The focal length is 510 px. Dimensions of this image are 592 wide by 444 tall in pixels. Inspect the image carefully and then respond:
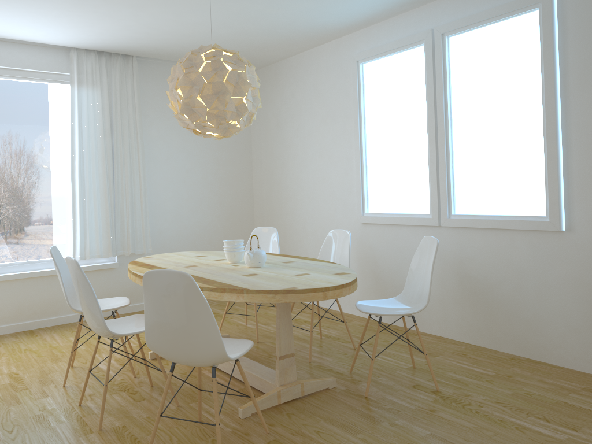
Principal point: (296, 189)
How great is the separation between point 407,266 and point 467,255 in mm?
619

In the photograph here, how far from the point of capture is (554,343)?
341cm

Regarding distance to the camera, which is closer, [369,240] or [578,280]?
[578,280]

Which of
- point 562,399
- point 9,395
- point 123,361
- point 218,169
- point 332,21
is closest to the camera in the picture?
point 562,399

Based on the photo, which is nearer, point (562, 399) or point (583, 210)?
point (562, 399)

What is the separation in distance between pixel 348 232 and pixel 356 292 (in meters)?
1.13

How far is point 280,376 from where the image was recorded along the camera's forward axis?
9.71ft

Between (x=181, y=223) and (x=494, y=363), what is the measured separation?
3.58 metres

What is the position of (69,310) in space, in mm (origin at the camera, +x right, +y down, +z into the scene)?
(-2231, 1184, 5031)

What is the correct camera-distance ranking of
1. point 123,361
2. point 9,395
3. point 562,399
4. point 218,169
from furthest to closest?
point 218,169 > point 123,361 > point 9,395 > point 562,399

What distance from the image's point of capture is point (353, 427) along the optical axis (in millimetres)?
2614

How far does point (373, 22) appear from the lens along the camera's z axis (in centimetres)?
459

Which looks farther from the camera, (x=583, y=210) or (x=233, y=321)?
(x=233, y=321)

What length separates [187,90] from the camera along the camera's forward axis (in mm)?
3216

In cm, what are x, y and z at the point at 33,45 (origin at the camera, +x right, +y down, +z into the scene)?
(-251, -138, 490)

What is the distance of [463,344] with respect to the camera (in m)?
3.91

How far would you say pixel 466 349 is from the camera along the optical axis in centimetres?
380

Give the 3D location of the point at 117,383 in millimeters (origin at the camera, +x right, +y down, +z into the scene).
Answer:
(-1167, 1269, 3348)

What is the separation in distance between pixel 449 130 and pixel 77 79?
358 cm

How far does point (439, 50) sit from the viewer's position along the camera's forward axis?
4025 millimetres

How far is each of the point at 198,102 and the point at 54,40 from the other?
243 centimetres

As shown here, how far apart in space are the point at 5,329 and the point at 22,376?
1383 mm

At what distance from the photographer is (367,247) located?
4.78 metres
